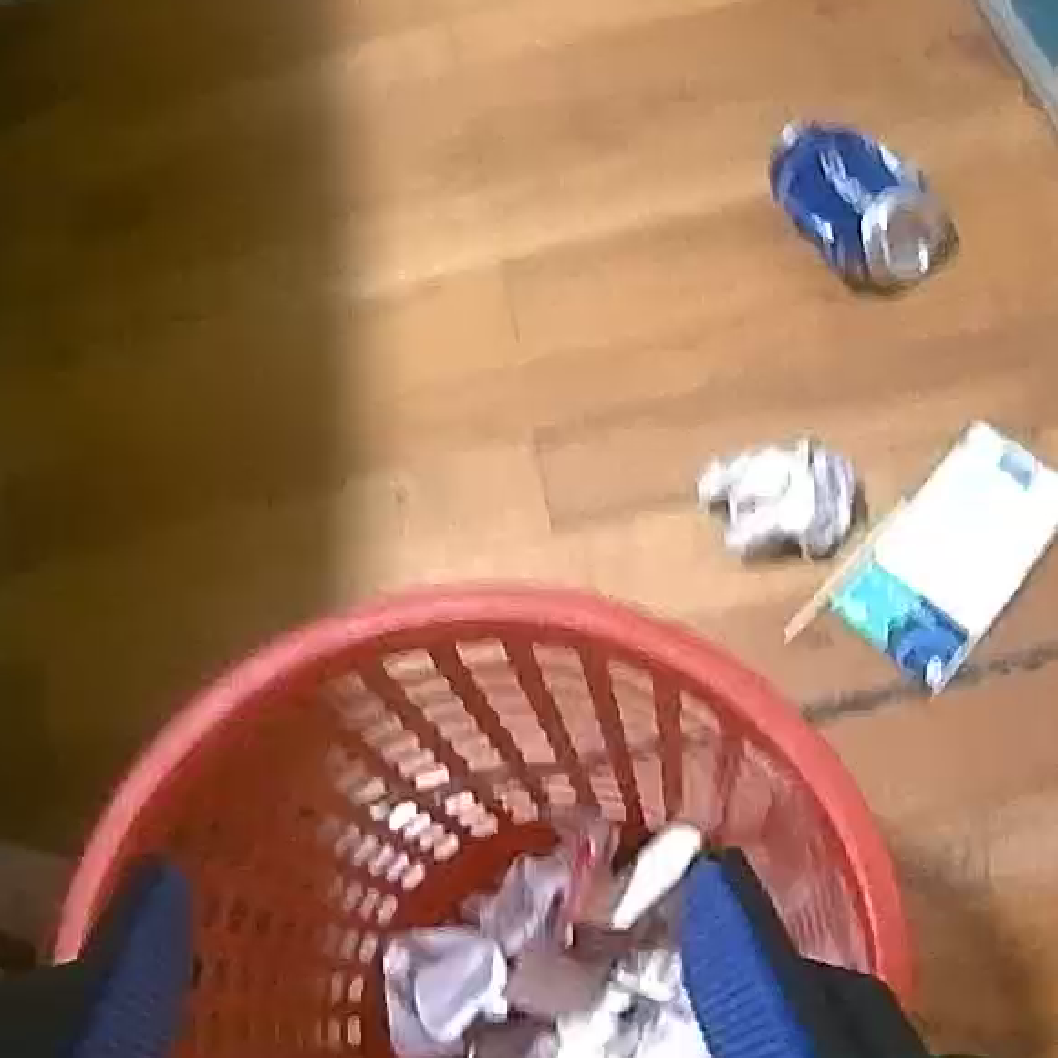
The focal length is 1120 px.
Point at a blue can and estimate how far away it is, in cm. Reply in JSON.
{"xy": [865, 207], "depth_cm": 59.2}
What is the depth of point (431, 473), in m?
0.666
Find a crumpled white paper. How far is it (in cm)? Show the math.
Position in the image: (774, 498)
Edge pixels: (771, 444), (792, 555)
Span in the image = √((792 − 771)² + (555 − 444)²) = 113 px
Physical span ≈ 6.1 cm
Distance = focal length × physical span ÷ span in the image = 1120 × 6.1 ÷ 113 = 60.5 cm
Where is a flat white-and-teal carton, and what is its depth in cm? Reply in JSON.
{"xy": [956, 553], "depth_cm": 55.8}
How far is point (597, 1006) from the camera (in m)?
0.479
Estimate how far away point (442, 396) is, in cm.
68.2
